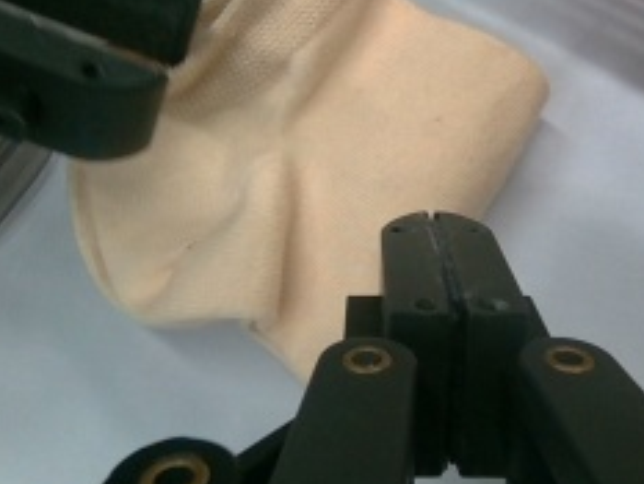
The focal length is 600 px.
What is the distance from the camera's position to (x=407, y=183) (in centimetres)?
12.2

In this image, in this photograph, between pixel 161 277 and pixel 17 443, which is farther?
pixel 17 443

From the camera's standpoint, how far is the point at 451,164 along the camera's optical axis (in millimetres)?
120

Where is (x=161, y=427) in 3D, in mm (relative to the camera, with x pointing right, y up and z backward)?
(-39, -45, -153)

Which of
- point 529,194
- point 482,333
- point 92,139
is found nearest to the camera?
point 482,333

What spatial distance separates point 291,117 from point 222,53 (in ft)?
0.063

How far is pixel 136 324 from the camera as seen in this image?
165 millimetres

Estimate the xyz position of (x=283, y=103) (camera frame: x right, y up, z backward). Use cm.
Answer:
(-0.8, 2.9, -12.7)

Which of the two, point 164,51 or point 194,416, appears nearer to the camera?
point 164,51

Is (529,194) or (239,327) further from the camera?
(239,327)

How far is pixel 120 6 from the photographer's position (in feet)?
0.387

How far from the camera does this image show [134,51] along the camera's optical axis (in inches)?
4.94

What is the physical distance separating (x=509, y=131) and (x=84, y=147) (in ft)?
0.262

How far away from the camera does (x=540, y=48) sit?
13.9cm

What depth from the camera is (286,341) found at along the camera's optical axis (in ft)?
0.413

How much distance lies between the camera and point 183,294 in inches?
5.14

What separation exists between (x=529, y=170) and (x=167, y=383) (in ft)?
0.336

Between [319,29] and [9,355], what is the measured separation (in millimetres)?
129

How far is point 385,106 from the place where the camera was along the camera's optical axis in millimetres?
125

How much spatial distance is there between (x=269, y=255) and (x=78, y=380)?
0.079 m

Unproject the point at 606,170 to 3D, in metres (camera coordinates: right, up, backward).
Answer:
(0.062, 0.016, -0.125)

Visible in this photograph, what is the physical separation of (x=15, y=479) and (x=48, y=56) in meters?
0.120

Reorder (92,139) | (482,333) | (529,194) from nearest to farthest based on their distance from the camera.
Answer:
(482,333) < (92,139) < (529,194)
